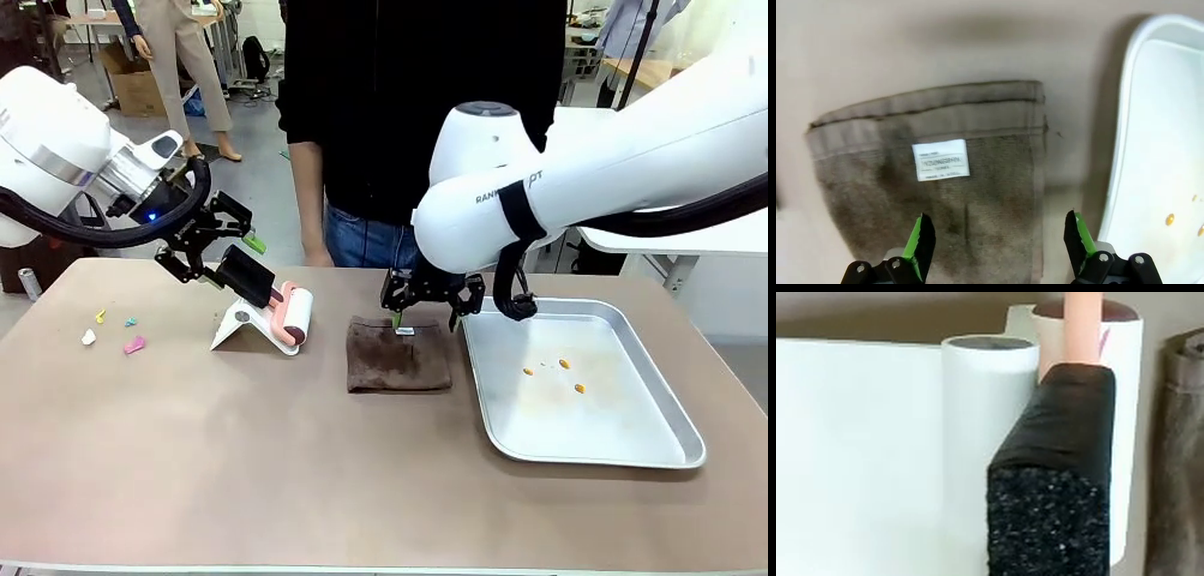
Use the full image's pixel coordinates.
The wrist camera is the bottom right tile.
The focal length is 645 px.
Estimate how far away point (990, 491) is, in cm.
10.7
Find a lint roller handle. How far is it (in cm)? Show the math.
Location: (1050, 544)
Edge pixels: (987, 532), (1108, 537)
Apparent size = √((1108 - 987)² + (537 - 532)²) = 121 px
Physical size ≈ 2.0 cm
Depth = focal length × physical size / apparent size = 645 × 2.0 / 121 = 10.7 cm
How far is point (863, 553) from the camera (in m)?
0.198
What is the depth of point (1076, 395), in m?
0.145
